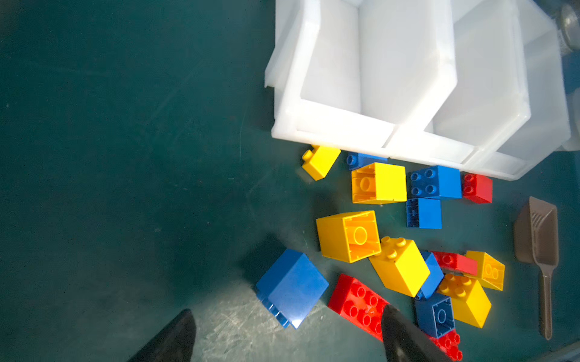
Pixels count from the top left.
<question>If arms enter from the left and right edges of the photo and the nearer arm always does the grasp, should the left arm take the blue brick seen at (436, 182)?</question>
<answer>no</answer>
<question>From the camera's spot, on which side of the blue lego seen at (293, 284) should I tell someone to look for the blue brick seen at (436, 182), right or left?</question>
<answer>right</answer>
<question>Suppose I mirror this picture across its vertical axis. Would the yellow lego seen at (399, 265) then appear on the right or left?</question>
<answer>left</answer>
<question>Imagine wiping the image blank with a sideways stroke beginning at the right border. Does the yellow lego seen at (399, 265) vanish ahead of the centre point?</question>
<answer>yes</answer>
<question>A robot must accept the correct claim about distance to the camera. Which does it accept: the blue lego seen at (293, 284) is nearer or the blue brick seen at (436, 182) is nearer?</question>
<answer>the blue lego is nearer</answer>
